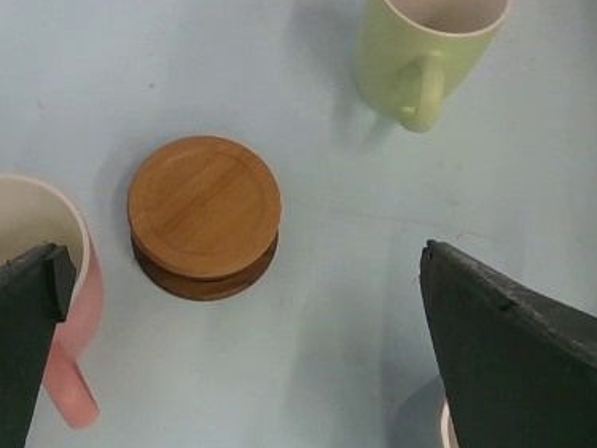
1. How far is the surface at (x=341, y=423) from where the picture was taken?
Around 35.0 cm.
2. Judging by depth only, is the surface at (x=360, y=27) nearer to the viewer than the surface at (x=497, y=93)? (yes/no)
Yes.
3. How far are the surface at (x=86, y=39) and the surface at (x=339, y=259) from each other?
Around 24.1 cm.
